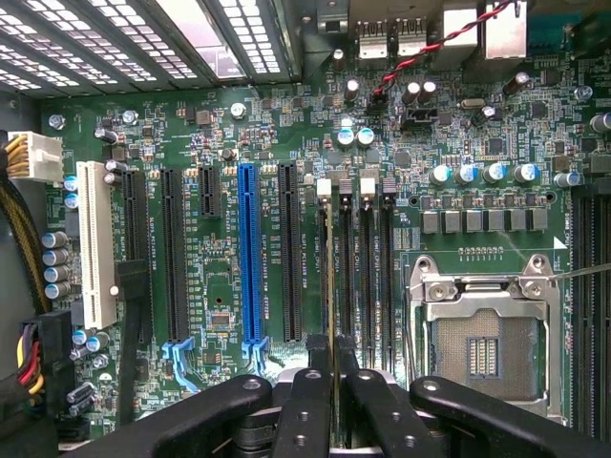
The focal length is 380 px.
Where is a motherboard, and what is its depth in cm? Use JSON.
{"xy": [287, 212], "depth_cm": 19.4}
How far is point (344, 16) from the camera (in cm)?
16.5
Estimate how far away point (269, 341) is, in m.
0.200
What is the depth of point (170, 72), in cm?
17.7
